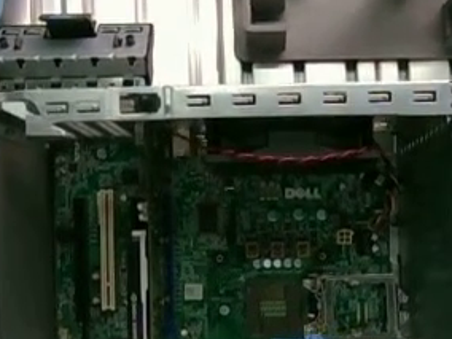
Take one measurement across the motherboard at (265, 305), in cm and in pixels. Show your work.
True size ≈ 24.4 cm
Opposite edges: (58, 311), (398, 302)
Size in pixels = √((398 − 58)² + (311 − 302)²) = 340 px
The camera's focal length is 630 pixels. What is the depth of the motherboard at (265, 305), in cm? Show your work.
Depth = focal length × true size / size in pixels = 630 × 24.4 / 340 = 45.2 cm
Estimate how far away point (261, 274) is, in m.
0.459
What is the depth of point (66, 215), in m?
0.457
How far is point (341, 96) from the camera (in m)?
0.305
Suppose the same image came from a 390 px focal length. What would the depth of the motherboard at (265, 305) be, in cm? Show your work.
Depth = focal length × true size / size in pixels = 390 × 24.4 / 340 = 28.0 cm
